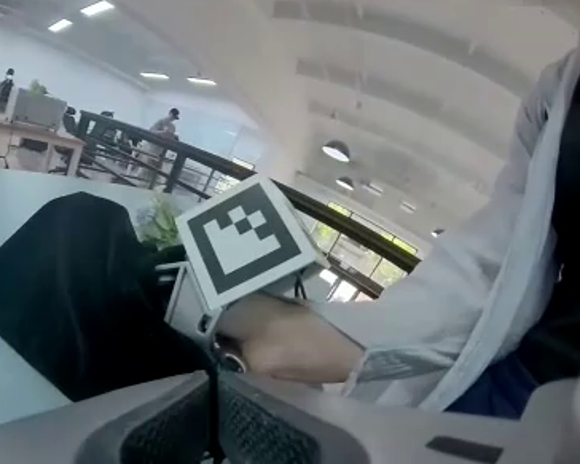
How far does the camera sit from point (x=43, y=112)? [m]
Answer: 1.09 metres
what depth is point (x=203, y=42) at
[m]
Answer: 2.53 metres
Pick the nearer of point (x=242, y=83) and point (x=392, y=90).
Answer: Point (x=242, y=83)
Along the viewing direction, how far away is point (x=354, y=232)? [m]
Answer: 1.06 metres
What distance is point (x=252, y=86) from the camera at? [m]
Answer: 3.88 metres
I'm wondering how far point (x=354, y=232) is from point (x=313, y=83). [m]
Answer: 5.06 metres
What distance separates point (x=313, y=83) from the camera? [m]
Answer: 5.00 metres
